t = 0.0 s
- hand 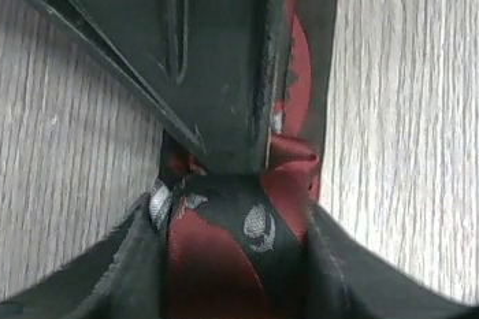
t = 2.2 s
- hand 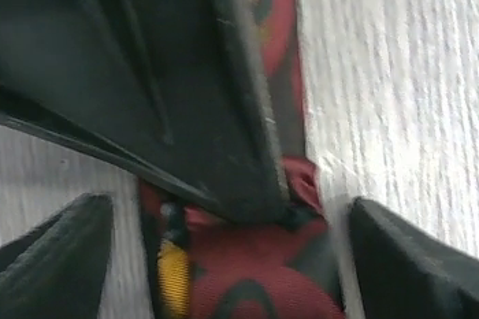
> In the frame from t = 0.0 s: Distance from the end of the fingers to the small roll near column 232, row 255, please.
1.2in
